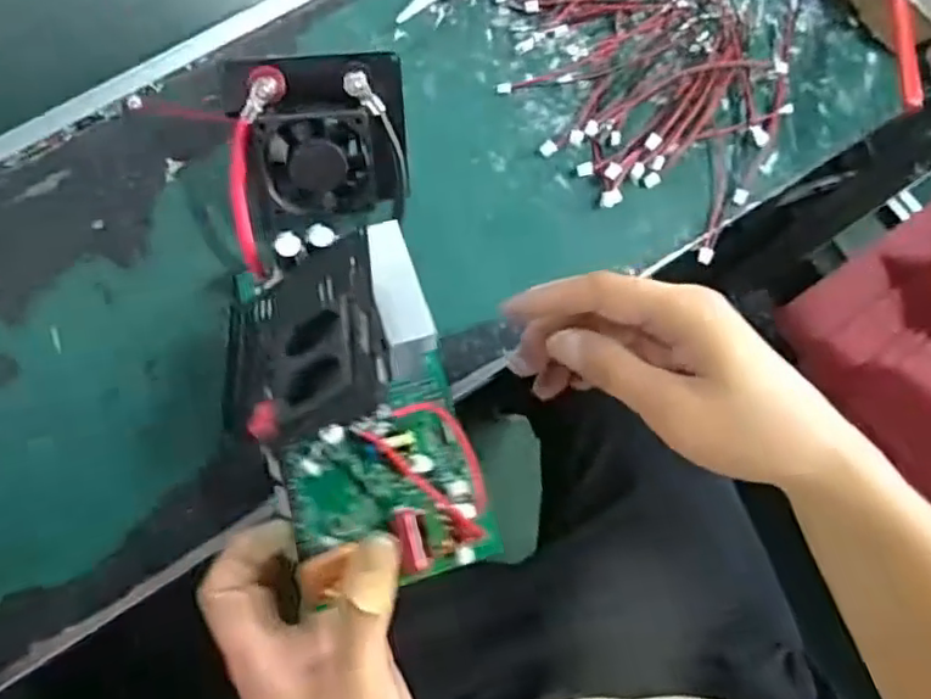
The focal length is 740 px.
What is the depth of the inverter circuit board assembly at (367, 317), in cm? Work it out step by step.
Endpoints: (304, 56), (410, 581)
Physical size ≈ 27.2 cm
Size in pixels = √((410 − 304)² + (581 − 56)²) = 536 px
Distance from the camera = focal length × physical size ÷ size in pixels = 740 × 27.2 ÷ 536 = 37.6 cm
